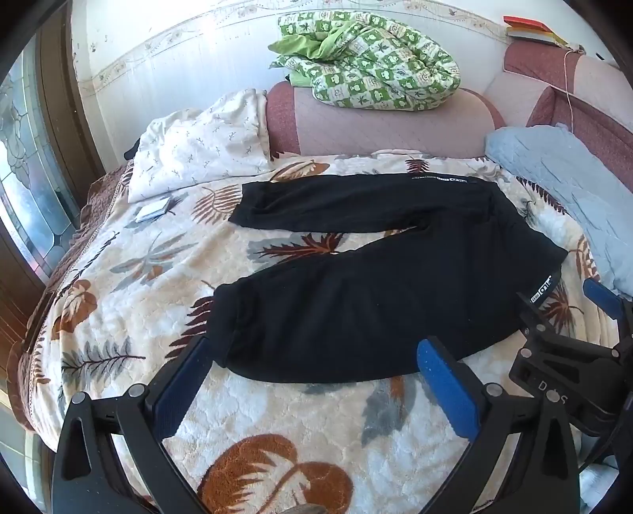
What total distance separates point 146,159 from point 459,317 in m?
0.75

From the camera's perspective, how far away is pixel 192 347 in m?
0.10

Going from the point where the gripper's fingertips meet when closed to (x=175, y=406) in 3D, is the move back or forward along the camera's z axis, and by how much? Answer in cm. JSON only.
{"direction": "back", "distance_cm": 6.3}

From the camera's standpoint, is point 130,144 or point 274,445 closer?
point 274,445

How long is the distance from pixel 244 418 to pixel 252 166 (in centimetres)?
51.0

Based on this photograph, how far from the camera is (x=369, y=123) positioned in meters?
0.56

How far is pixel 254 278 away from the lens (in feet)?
0.89

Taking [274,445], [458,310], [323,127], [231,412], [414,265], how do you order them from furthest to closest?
[323,127], [414,265], [458,310], [231,412], [274,445]

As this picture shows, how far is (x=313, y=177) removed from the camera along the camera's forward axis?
1.491ft

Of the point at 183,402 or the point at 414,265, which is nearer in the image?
the point at 183,402

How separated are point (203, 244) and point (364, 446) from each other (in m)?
0.33

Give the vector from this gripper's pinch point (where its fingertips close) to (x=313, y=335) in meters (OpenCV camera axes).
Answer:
(-0.001, 0.032, 0.099)

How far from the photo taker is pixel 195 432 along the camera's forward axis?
0.534 feet

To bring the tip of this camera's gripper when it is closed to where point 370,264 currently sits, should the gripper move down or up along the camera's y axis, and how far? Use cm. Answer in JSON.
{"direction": "up", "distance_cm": 3.7}

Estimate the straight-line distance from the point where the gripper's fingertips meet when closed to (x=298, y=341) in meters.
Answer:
0.10

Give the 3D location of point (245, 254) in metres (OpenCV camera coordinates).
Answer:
(-0.099, -0.017, 0.334)

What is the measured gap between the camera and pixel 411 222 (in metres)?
0.34

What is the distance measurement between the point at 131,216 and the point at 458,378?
64.6 cm

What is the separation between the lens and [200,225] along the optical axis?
396 millimetres

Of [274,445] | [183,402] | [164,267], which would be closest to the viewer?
[183,402]

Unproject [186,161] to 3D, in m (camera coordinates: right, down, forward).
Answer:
(-0.309, -0.249, 0.484)

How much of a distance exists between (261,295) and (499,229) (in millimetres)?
381

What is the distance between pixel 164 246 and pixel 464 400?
0.44 meters

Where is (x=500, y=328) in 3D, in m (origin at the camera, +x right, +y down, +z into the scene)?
(0.201, 0.067, 0.201)

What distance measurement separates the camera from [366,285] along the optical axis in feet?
0.87

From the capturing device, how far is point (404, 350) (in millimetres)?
210

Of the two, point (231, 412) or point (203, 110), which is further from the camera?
point (203, 110)
